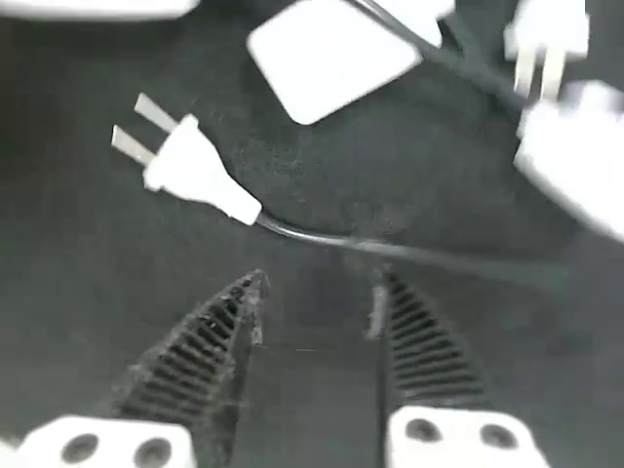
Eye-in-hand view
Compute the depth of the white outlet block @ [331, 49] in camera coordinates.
approx. 14.5 cm
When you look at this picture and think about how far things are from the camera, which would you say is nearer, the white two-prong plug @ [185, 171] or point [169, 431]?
point [169, 431]
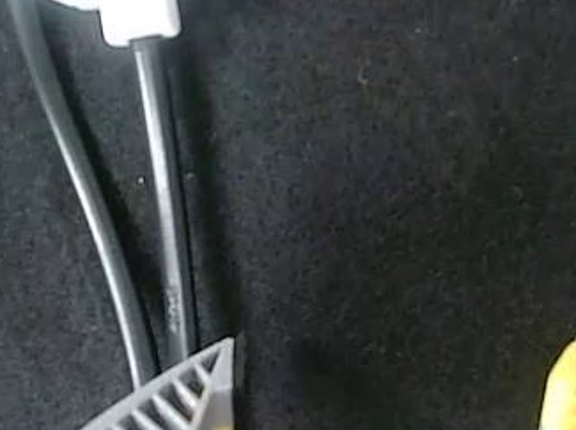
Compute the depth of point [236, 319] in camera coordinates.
approx. 13.0 cm
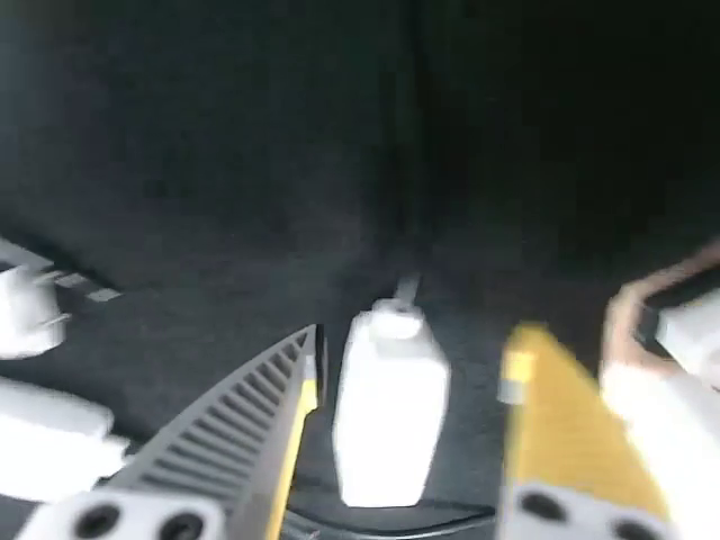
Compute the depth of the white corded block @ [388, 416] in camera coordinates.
approx. 12.5 cm
